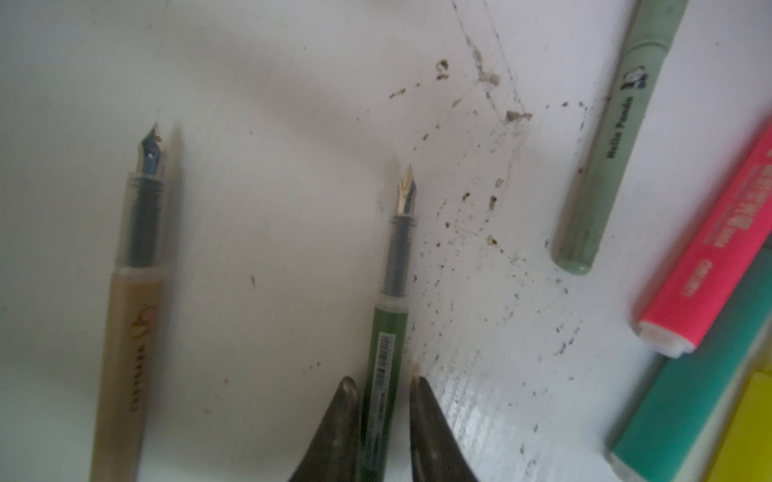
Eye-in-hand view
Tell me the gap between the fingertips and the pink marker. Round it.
~11 cm
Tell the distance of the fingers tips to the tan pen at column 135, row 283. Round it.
~9 cm
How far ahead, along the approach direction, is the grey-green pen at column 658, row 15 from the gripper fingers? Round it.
~6 cm
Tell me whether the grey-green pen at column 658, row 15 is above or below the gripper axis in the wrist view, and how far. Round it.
up: 11 cm
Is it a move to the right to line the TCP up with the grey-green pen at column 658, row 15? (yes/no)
yes
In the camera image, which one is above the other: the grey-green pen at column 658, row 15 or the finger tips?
the grey-green pen at column 658, row 15
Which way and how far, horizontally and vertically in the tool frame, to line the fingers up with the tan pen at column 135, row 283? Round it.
left: 8 cm, up: 4 cm
